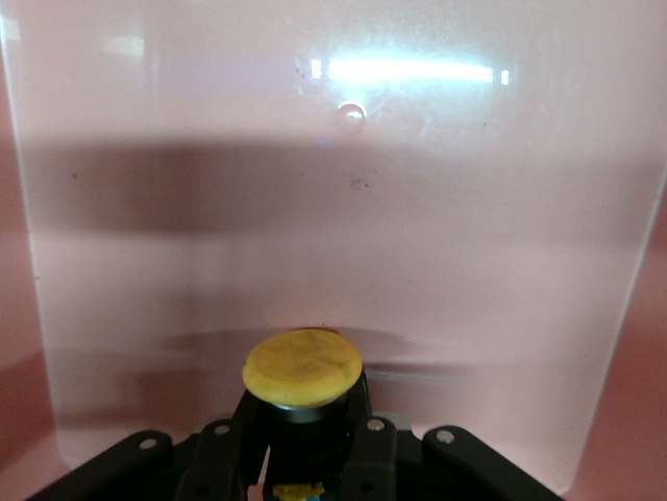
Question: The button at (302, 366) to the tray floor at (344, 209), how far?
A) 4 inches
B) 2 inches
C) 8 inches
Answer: B

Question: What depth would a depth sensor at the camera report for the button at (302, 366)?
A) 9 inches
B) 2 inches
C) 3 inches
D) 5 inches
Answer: D

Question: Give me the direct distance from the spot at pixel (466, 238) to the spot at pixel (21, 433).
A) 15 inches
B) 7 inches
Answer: B

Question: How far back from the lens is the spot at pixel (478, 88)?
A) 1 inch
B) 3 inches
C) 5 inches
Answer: C

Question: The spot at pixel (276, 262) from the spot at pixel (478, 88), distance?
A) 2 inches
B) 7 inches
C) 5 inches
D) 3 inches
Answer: D

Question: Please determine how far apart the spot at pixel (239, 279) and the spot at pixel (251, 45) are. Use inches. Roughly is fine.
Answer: 3 inches

